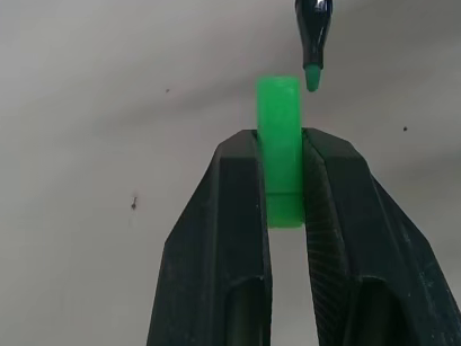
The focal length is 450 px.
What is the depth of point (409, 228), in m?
0.067
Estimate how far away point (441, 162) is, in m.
0.167
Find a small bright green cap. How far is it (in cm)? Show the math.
Pixel: (280, 132)
Edges: (277, 76), (281, 226)
Apparent span = sqrt((281 - 277)^2 + (226 - 76)^2) = 150 px
Actual span: about 3.3 cm
Distance = focal length * actual span / apparent span = 450 * 3.3 / 150 = 9.9 cm
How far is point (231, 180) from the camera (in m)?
0.073
